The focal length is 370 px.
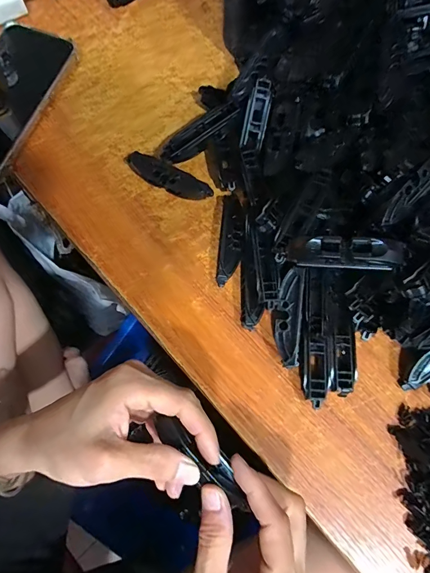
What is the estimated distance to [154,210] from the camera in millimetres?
328

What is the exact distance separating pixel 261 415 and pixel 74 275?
0.47 meters

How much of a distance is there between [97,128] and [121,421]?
27.2cm

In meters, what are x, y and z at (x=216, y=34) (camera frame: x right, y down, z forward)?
(0.001, -0.268, 0.392)

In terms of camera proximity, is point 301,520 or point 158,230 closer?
point 301,520

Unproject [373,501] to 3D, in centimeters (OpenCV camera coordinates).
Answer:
(11.4, 15.3, 26.3)

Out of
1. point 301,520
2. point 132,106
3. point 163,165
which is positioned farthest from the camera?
point 132,106

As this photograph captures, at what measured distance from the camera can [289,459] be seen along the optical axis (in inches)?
10.64

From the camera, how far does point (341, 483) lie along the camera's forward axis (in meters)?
0.27

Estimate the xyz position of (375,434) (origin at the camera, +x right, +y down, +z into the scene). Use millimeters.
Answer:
(120, 111, 277)

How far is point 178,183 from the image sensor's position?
31.7 cm

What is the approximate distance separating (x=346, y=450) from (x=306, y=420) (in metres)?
0.04

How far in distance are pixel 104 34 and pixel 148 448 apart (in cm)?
40.5

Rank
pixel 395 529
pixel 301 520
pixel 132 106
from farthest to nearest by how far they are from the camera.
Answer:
pixel 132 106
pixel 395 529
pixel 301 520

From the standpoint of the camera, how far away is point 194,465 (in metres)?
0.21

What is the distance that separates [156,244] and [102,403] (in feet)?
0.50

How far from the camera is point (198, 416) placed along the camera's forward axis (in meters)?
0.22

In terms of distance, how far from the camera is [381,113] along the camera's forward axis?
0.28m

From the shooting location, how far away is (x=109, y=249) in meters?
0.32

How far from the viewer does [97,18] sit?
0.39m

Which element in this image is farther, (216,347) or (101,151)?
(101,151)

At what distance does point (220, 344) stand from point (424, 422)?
16.1cm

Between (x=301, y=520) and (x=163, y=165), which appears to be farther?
(x=163, y=165)
